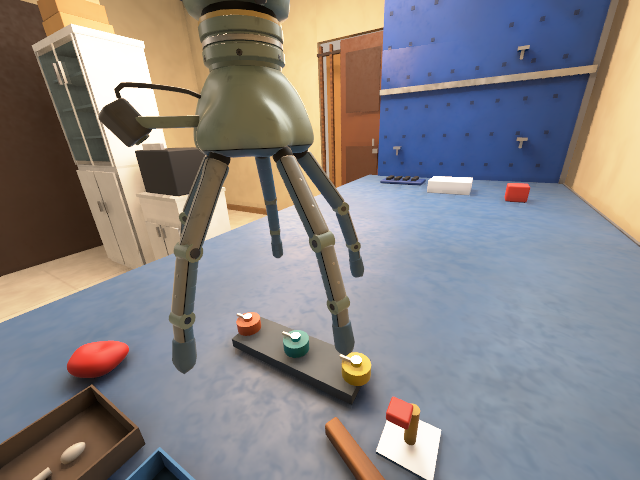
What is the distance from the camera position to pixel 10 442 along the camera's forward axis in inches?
14.08

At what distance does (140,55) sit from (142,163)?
0.934m

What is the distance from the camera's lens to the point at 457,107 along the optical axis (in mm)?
2041

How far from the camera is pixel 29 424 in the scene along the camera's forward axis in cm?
41.0

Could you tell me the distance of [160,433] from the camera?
1.280 ft

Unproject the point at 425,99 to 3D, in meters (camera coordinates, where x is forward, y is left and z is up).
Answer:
(2.128, -0.836, 1.114)

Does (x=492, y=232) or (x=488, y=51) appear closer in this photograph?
(x=492, y=232)

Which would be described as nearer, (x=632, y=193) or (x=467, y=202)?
(x=632, y=193)

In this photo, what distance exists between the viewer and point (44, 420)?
0.385 meters

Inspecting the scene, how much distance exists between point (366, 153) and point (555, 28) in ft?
5.926

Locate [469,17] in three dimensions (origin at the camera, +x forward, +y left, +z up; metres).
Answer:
(1.836, -1.023, 1.522)

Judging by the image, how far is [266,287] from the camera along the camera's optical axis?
75.3 centimetres

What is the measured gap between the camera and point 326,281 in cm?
19.2

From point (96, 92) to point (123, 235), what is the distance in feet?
4.004

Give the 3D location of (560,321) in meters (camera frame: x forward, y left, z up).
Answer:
(0.577, -0.517, -0.175)

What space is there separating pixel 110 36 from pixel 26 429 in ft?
9.228

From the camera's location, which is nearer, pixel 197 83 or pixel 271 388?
pixel 271 388

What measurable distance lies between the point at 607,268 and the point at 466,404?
728mm

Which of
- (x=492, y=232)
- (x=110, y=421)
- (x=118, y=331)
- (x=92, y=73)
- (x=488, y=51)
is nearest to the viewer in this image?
(x=110, y=421)

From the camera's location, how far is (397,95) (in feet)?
7.280

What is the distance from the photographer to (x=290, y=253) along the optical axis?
0.961 metres

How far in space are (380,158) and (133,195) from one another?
7.424 feet

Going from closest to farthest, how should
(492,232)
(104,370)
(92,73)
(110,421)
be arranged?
(110,421) → (104,370) → (492,232) → (92,73)
